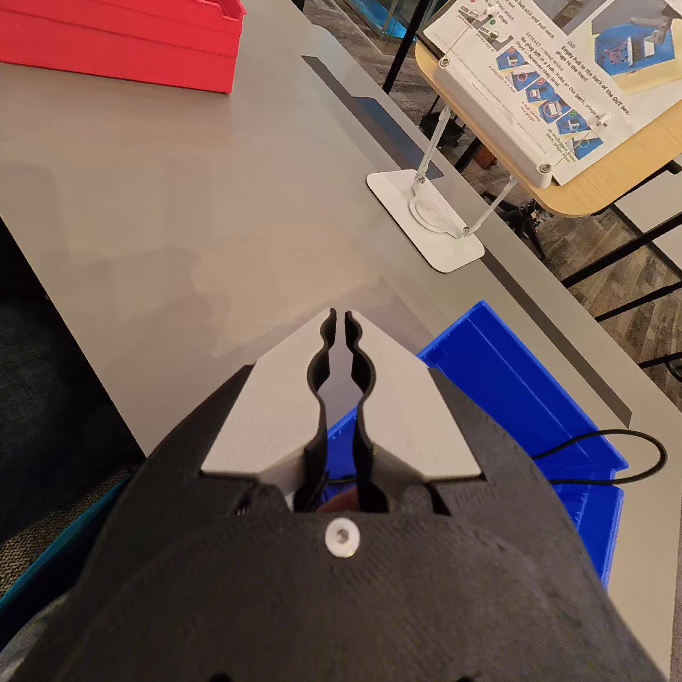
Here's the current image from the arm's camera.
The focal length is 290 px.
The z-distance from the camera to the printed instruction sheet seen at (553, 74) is 35 cm.
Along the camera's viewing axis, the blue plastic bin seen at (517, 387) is 32 cm out.
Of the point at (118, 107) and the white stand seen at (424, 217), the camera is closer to the point at (118, 107).
